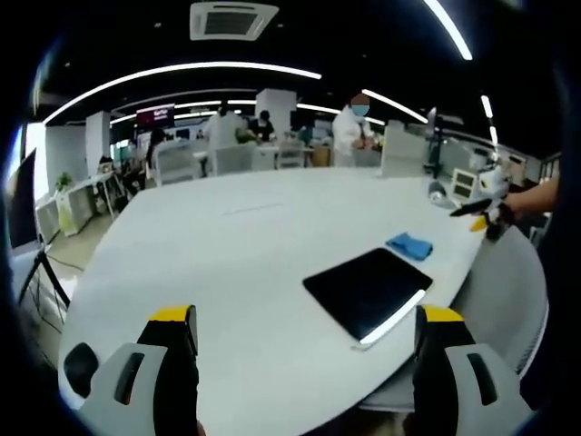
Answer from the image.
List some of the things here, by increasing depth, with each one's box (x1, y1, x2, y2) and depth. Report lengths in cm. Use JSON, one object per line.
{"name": "black tablet", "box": [303, 248, 433, 342], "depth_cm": 29.8}
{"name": "blue cloth", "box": [386, 233, 433, 262], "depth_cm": 42.8}
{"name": "gray chair", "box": [353, 149, 381, 167], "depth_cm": 170.9}
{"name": "gray chair", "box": [153, 141, 199, 186], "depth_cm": 179.5}
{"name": "gray chair", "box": [212, 144, 256, 176], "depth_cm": 187.8}
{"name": "black monitor", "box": [136, 104, 174, 133], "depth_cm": 191.9}
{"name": "gray chair", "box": [276, 139, 304, 169], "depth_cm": 334.0}

